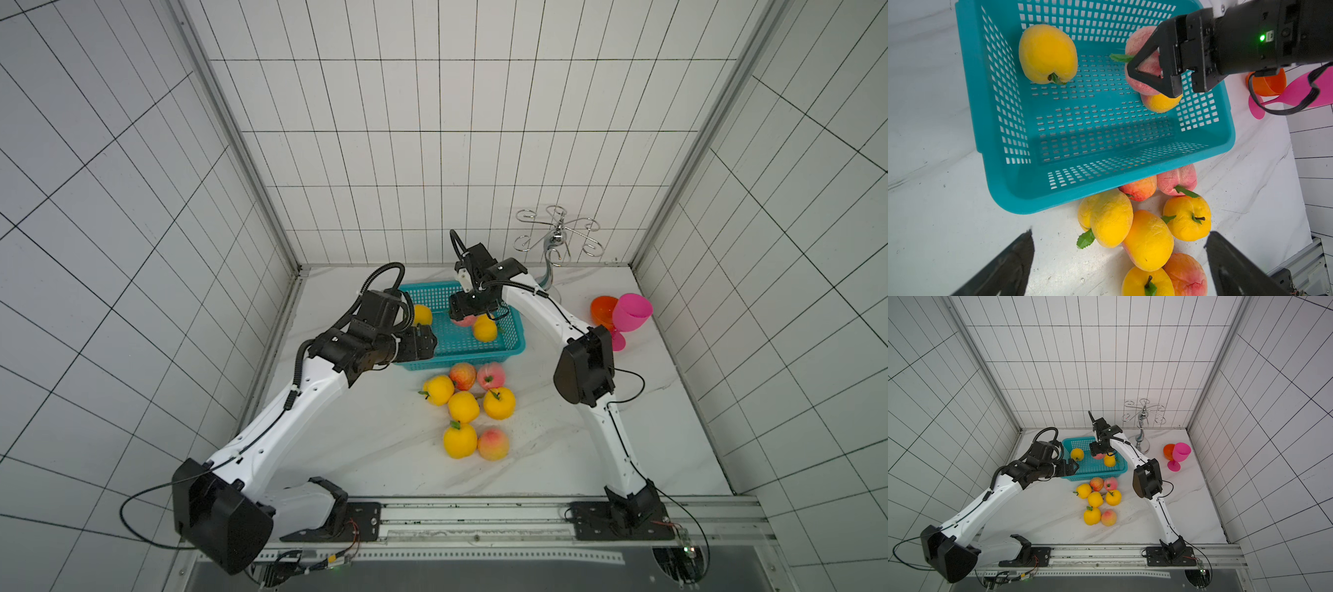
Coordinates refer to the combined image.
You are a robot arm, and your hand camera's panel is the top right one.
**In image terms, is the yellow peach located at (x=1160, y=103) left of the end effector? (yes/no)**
No.

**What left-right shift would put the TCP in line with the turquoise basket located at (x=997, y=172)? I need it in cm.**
10.7 cm to the left.

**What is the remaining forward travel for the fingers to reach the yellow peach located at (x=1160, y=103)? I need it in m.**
0.233 m.

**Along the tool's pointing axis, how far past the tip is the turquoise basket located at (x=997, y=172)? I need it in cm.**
6.9 cm.

